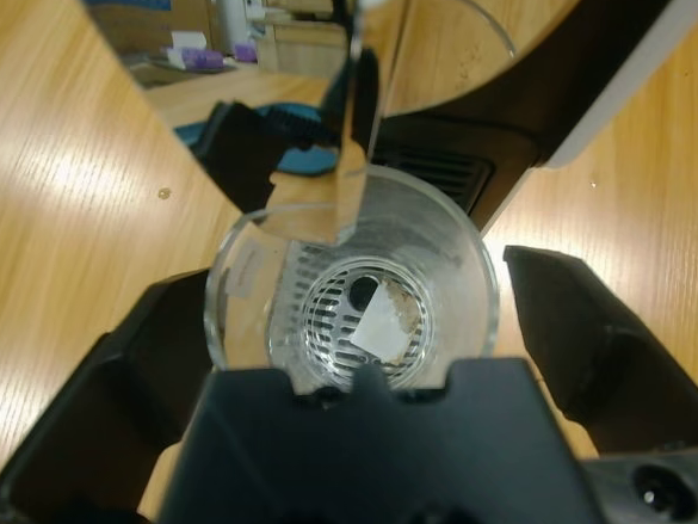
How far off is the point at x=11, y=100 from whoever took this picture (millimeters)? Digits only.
264
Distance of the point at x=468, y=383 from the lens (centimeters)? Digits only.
5.2
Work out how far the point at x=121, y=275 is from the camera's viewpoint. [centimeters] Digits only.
21.7
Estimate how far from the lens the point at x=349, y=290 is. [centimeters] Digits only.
16.6
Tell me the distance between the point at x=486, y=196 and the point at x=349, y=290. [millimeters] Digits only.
82
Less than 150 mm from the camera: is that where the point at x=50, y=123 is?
No
